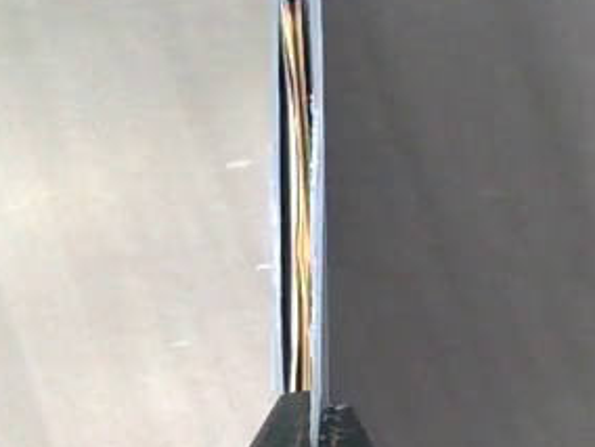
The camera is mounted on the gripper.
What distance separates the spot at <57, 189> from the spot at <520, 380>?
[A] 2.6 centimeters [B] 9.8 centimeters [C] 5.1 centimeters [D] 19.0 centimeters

D

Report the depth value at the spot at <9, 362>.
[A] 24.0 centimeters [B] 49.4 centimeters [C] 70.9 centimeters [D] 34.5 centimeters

D

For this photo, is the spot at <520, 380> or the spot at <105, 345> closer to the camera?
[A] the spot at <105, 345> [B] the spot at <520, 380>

B

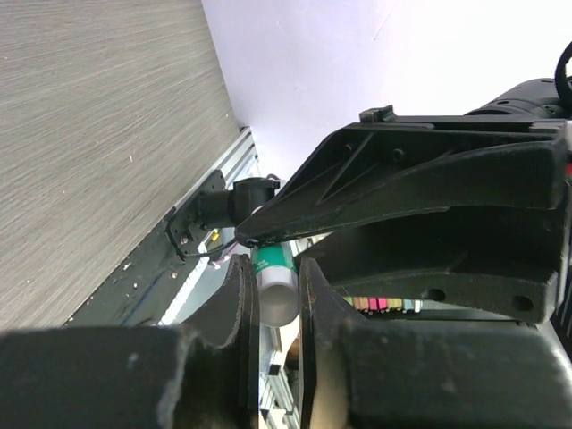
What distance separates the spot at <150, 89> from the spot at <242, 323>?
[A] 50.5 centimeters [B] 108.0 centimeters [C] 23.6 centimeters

A

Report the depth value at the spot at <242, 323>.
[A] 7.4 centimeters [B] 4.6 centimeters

A

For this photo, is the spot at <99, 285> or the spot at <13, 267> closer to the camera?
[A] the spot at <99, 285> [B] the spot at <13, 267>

B

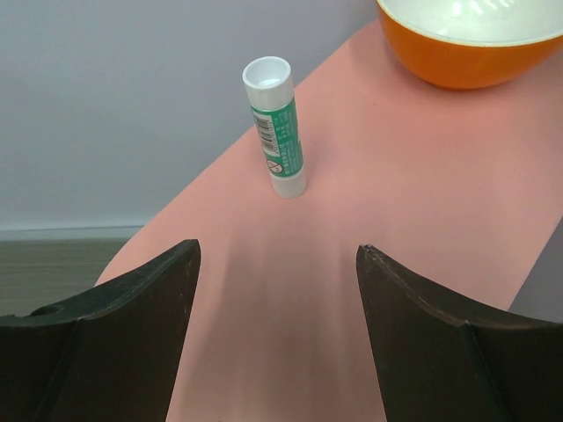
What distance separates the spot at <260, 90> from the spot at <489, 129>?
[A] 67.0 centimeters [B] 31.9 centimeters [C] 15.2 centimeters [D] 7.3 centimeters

C

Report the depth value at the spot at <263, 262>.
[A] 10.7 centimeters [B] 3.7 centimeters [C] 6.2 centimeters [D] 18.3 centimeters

D

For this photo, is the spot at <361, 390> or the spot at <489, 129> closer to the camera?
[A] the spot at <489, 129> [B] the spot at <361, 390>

B

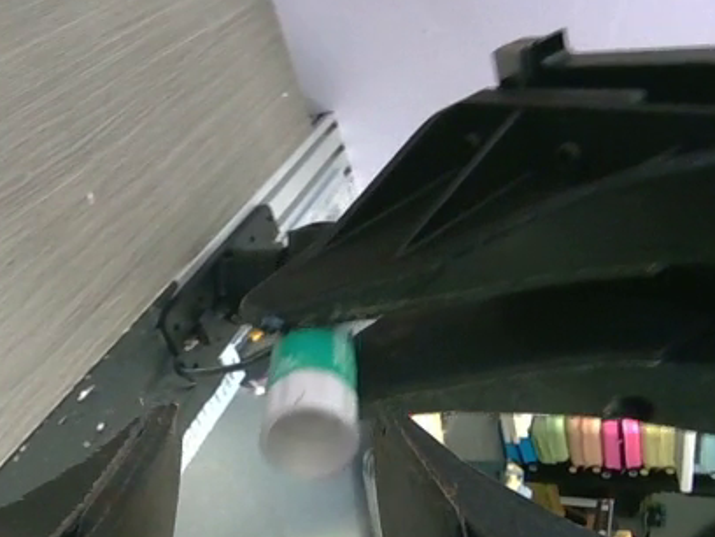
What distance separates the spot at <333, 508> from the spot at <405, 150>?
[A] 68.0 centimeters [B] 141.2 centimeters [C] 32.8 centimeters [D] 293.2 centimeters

A

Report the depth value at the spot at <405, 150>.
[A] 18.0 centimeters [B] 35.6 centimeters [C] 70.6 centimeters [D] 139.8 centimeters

A

